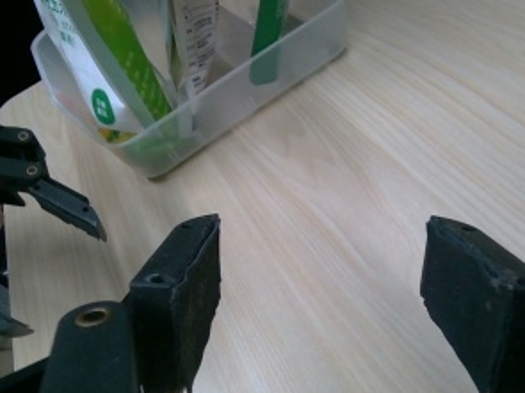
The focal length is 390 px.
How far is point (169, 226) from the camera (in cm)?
28.9
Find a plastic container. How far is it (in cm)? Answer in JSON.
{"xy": [235, 93], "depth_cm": 29.7}
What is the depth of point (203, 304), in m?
0.085
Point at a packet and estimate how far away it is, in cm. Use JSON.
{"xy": [86, 24], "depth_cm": 22.4}
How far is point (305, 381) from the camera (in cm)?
20.1
